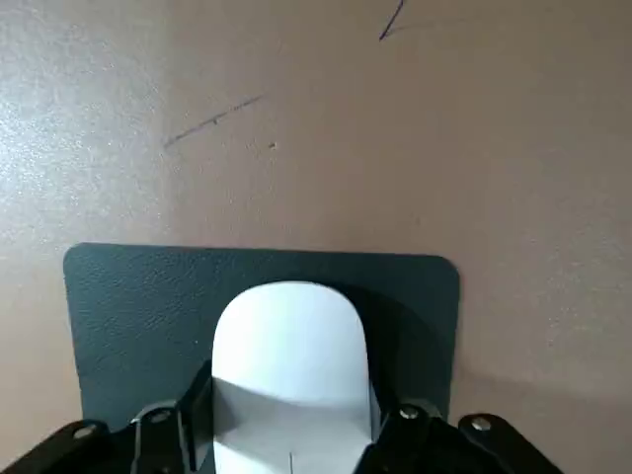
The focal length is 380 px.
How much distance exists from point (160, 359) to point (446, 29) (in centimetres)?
17.1

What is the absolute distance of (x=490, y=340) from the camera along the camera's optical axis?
148 millimetres

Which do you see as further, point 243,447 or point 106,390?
point 106,390

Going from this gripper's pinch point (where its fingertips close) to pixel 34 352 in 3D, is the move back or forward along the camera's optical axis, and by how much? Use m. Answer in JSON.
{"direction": "forward", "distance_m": 0.020}

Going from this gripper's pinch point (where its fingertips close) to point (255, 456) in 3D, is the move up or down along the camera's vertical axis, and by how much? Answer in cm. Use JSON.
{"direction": "down", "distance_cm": 1.9}

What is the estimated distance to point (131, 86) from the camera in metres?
0.14

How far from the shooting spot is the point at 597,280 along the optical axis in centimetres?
13.9

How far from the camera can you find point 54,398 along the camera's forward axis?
180 millimetres

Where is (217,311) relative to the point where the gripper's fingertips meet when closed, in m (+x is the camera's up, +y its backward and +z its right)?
(0.024, -0.002, -0.033)

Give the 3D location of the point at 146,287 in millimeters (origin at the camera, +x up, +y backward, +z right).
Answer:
(-21, -160, -72)

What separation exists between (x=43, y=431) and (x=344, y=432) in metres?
0.15

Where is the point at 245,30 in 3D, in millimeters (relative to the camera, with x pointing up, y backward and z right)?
(75, -136, -26)

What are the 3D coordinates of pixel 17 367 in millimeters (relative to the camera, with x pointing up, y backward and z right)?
(-61, -179, -141)

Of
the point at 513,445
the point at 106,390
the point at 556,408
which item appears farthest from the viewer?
the point at 106,390

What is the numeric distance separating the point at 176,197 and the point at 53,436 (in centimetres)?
8.7

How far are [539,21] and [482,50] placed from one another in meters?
0.02

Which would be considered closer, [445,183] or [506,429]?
[506,429]

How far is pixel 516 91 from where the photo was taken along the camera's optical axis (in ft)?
0.42

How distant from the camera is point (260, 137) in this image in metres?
0.14

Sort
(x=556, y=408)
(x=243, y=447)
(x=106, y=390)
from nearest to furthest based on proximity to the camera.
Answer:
(x=243, y=447) → (x=556, y=408) → (x=106, y=390)

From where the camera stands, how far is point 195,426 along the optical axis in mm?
116

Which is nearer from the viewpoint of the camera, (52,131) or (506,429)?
(506,429)

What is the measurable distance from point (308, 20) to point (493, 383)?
15.4 centimetres

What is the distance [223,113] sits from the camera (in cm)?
14.3

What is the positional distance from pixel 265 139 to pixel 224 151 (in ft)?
0.05

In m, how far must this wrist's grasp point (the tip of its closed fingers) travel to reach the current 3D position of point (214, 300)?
0.04

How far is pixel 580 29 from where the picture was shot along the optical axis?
0.12 metres
